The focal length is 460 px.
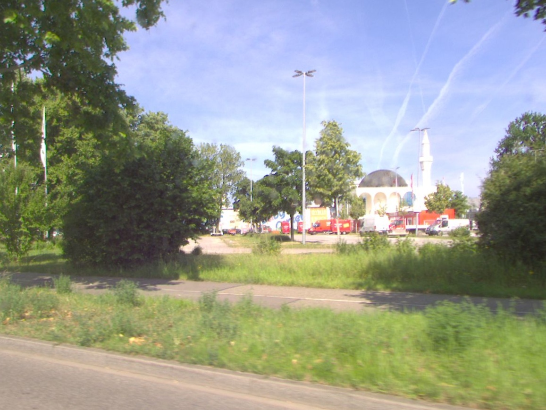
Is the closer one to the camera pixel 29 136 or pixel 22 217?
pixel 29 136

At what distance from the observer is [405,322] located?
700cm

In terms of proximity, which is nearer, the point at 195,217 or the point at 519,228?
the point at 519,228

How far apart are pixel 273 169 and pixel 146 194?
2271 cm

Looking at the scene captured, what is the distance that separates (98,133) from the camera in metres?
12.7

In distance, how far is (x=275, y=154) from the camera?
3883 centimetres

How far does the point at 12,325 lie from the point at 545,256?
1224cm

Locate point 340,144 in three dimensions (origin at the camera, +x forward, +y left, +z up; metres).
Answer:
(22.14, -3.11, 2.70)

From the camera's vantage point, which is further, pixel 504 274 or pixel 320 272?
pixel 320 272

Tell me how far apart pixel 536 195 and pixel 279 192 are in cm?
2647

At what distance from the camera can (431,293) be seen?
11.3 metres

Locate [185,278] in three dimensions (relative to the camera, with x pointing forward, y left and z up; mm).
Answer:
(14888, 2870, -2308)

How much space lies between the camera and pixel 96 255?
61.1 ft

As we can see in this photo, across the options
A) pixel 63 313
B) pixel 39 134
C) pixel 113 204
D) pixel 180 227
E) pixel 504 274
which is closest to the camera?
pixel 63 313

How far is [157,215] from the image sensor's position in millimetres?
17225

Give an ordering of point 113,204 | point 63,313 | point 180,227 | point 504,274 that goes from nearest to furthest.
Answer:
1. point 63,313
2. point 504,274
3. point 113,204
4. point 180,227

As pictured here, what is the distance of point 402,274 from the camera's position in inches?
512

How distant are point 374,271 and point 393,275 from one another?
0.53 meters

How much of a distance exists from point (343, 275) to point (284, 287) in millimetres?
1809

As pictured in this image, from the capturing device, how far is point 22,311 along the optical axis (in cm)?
755

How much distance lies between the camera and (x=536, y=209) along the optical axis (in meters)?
12.0

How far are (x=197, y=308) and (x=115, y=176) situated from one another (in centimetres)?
867

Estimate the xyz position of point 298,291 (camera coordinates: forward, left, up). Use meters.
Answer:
(11.88, -0.63, -2.14)
